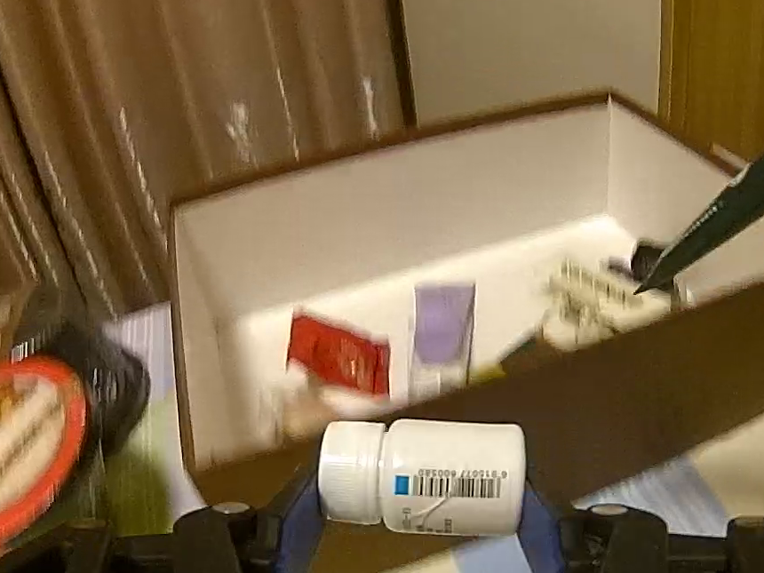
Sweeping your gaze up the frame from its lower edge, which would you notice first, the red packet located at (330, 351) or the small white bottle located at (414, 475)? The small white bottle.
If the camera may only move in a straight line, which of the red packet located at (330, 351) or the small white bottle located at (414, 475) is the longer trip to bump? The red packet.
